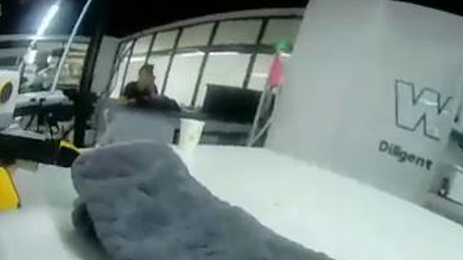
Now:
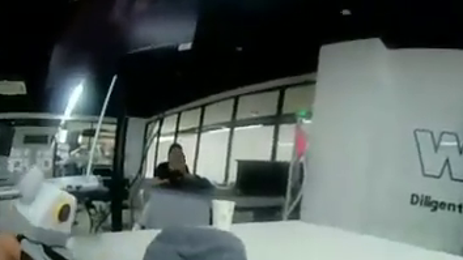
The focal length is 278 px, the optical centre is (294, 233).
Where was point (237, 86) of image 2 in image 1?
[219, 12]
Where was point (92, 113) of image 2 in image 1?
[65, 31]
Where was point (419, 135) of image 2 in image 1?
[399, 86]
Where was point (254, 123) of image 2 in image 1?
[230, 50]
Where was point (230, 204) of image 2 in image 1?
[200, 126]
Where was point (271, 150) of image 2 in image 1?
[244, 78]
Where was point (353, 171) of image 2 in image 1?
[326, 109]
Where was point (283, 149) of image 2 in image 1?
[256, 79]
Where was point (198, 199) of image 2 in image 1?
[163, 119]
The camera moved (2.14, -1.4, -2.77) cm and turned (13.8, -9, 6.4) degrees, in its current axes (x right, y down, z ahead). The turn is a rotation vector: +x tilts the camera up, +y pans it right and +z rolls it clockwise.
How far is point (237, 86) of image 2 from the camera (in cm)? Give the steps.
Same point in image 1: (219, 12)
Lens distortion: too large to triangulate
Depth by eye ≈ 404.4 cm
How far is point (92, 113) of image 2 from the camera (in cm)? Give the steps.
Same point in image 1: (65, 31)
Lens distortion: too large to triangulate
Depth by eye ≈ 372.8 cm
